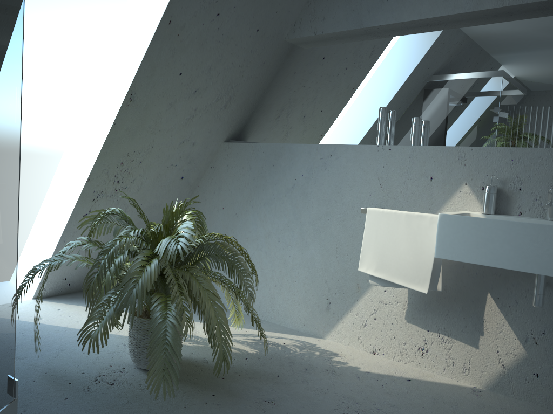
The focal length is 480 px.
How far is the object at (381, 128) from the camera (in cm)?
281.8
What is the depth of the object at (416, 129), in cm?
269.0
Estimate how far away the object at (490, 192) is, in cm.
235.9
